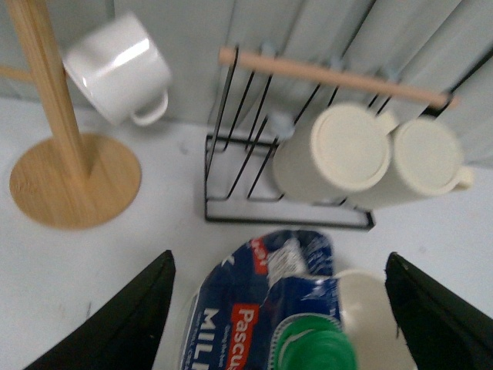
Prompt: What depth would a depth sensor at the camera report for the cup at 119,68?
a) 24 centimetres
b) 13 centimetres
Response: a

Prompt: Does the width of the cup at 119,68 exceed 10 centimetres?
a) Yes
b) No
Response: b

